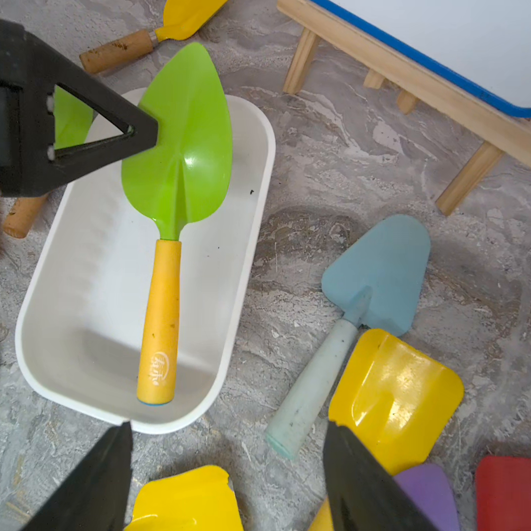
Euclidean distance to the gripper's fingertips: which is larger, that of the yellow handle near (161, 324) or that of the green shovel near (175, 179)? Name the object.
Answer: green shovel
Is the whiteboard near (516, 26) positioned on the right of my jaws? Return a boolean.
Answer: True
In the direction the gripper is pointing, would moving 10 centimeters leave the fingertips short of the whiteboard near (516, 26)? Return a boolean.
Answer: True
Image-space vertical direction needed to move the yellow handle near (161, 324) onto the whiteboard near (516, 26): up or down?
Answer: up
